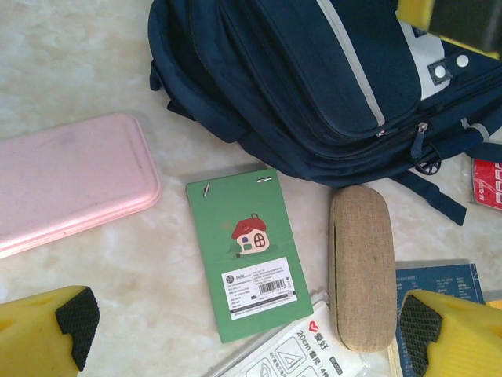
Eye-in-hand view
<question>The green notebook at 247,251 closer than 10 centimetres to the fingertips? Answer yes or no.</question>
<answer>no</answer>
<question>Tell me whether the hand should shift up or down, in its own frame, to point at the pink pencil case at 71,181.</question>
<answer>down</answer>
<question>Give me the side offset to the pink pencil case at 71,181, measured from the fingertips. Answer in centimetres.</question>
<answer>14.8 centimetres to the left</answer>
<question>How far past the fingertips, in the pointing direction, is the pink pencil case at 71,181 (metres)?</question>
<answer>0.163 metres</answer>
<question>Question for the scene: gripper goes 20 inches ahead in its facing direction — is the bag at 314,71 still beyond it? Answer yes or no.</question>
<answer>no</answer>
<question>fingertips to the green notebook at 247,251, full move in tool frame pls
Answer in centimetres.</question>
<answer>0.1 centimetres to the left, then 10.5 centimetres down, then 16.5 centimetres forward</answer>
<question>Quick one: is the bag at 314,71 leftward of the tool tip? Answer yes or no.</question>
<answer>no</answer>
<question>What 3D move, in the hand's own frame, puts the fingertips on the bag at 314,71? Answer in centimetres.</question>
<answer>6.0 centimetres to the right, then 4.7 centimetres up, then 23.2 centimetres forward</answer>
